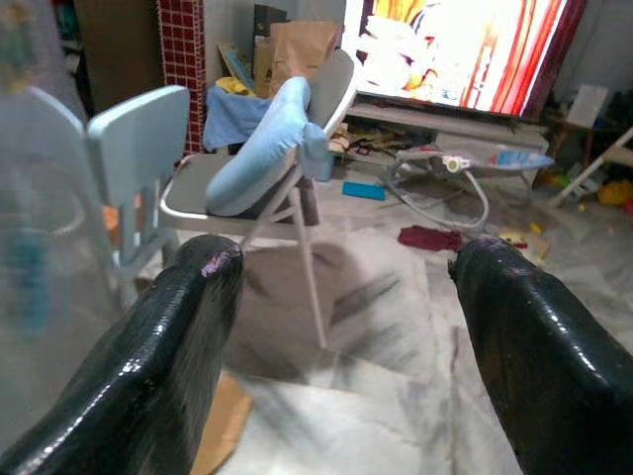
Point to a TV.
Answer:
[456,48]

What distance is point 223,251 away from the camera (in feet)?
0.290

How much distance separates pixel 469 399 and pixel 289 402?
45.9cm

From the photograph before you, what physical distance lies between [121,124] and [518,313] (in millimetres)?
779

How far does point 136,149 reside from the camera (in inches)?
31.18

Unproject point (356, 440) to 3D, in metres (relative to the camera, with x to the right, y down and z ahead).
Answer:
(0.092, 0.465, 0.893)

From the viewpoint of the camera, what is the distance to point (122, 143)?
734 millimetres

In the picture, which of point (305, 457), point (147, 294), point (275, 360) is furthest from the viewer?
point (275, 360)

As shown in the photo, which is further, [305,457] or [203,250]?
[305,457]

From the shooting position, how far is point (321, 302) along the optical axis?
125.7 centimetres

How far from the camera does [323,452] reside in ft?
2.840

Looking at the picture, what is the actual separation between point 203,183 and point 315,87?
1.201ft

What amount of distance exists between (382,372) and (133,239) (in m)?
0.702

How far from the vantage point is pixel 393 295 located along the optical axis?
132.0cm

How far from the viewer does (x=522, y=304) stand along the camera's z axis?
0.071 m

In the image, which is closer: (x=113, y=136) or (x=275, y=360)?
(x=113, y=136)

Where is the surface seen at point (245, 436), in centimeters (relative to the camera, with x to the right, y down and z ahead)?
(-15.3, 44.7, 87.6)

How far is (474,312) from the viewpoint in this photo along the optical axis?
91mm
